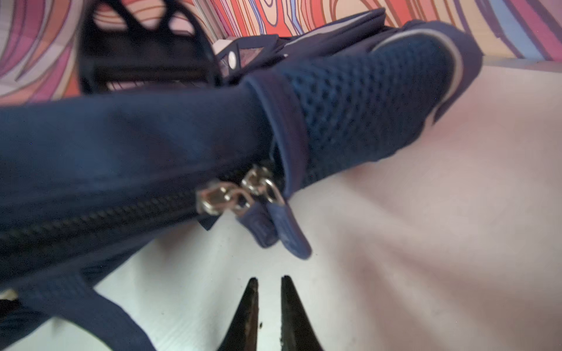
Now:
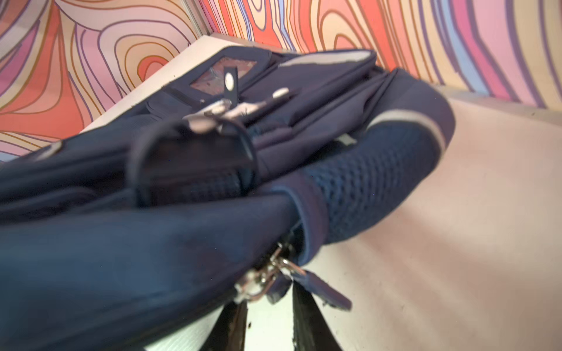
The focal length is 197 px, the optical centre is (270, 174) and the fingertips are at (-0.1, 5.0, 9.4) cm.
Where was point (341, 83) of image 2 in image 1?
[341, 38]
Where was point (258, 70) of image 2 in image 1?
[265, 52]
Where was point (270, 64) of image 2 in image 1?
[276, 45]
